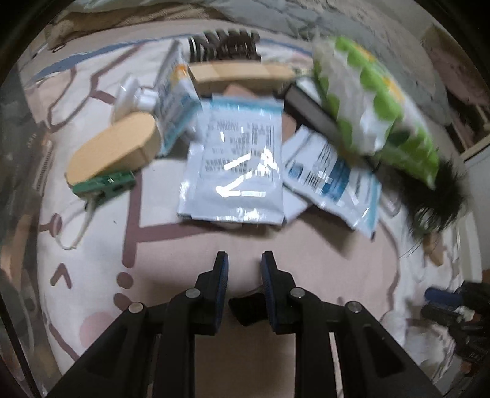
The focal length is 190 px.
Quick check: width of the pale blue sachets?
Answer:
0.06 m.
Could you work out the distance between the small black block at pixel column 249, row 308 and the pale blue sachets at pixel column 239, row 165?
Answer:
0.10 m.
